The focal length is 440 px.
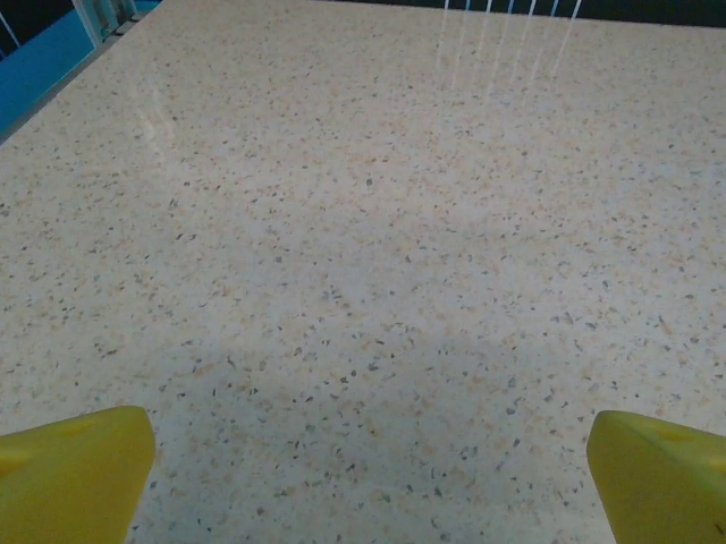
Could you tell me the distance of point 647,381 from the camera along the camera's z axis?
16.9cm

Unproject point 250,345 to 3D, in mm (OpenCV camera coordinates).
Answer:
(-45, 30, 178)

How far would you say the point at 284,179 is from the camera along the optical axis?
0.797 ft

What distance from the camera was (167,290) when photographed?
0.195 metres

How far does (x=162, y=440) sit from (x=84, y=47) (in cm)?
41.2

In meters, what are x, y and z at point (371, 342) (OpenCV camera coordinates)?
(0.003, 0.029, 0.179)

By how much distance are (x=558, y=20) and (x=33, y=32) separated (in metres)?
0.446

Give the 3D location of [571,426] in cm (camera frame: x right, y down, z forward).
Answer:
(7.5, 5.6, 15.8)

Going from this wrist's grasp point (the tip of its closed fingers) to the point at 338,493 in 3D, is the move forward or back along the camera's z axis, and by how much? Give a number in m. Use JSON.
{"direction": "forward", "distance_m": 0.051}

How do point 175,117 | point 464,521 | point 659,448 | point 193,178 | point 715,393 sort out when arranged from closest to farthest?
1. point 659,448
2. point 464,521
3. point 715,393
4. point 193,178
5. point 175,117

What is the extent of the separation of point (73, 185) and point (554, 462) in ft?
0.874

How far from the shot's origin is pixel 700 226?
22.3 centimetres

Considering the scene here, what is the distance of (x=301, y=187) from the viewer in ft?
0.782

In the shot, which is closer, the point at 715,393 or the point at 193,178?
the point at 715,393

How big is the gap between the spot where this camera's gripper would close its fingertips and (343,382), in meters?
0.076

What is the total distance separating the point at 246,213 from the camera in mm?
226

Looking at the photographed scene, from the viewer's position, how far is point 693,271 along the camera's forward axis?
0.667ft

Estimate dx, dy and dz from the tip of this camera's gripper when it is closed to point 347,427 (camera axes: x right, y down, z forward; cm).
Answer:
(-0.7, 2.2, 6.4)

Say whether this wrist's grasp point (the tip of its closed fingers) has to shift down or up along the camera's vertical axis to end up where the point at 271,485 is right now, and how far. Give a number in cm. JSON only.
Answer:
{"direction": "down", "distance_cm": 3.7}

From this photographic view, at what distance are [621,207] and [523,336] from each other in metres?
0.104

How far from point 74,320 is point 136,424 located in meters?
0.123

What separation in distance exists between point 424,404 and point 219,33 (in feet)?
1.126

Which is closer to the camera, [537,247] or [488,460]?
[488,460]

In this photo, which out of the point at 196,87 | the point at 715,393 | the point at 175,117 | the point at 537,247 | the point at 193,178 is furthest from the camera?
the point at 196,87

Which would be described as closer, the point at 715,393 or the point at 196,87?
the point at 715,393

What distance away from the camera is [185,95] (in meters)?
0.298

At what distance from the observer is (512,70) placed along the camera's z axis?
0.322 meters
